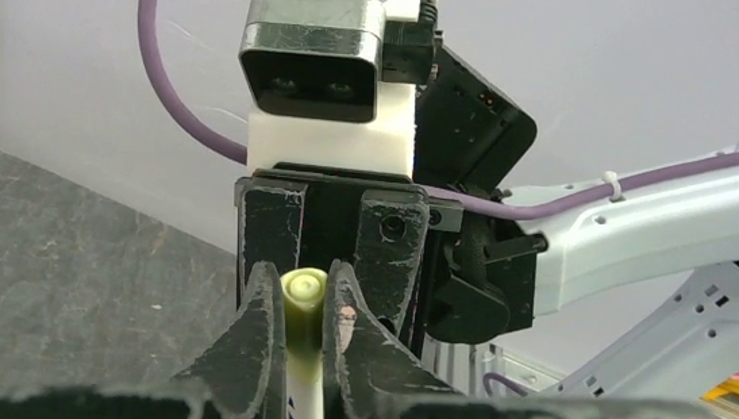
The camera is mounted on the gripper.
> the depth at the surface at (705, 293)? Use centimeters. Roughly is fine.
Approximately 41 centimeters
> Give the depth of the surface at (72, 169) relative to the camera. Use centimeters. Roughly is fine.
Approximately 79 centimeters
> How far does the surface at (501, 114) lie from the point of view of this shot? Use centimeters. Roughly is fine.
Approximately 28 centimeters
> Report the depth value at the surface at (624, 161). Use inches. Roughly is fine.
Approximately 27 inches
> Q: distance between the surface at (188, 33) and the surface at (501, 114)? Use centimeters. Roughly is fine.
Approximately 52 centimeters
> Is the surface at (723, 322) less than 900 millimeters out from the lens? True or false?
True
